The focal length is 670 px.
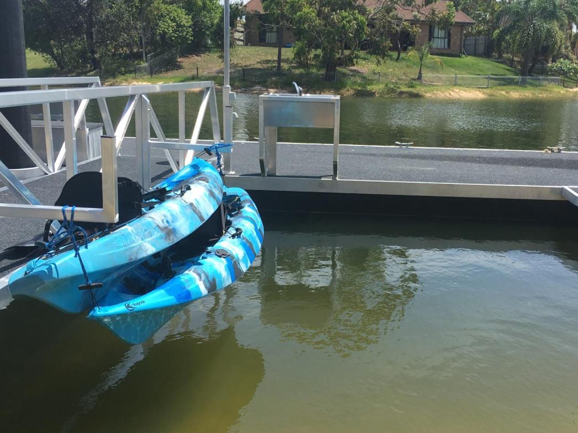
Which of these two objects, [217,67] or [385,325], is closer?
[385,325]

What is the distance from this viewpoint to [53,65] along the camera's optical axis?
5238 cm

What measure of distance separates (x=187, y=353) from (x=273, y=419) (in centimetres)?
136

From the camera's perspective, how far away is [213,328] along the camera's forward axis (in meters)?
6.47

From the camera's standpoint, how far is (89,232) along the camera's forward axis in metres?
5.21

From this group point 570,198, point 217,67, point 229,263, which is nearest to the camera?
point 229,263

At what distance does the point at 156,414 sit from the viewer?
16.4 ft

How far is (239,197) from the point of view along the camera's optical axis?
298 inches

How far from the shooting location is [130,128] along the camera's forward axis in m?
20.4

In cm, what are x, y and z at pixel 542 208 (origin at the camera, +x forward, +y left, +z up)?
(989, -378, 12)

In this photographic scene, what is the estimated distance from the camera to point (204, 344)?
6141mm

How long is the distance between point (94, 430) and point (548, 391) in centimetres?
351

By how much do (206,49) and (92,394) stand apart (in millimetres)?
49004

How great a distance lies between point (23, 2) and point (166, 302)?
51970 mm

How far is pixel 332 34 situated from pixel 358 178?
31.6 metres

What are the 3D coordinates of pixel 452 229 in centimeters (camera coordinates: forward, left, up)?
(984, -241, -20)

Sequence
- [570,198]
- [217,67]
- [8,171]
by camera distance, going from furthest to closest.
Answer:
1. [217,67]
2. [570,198]
3. [8,171]

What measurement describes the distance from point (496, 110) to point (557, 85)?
57.2ft

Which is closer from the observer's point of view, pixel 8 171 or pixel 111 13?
pixel 8 171

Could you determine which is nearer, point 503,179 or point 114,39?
point 503,179

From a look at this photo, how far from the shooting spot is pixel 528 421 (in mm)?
4862

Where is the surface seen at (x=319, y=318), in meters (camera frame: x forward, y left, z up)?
(6.78, -0.31, -1.04)

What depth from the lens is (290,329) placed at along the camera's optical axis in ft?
21.3
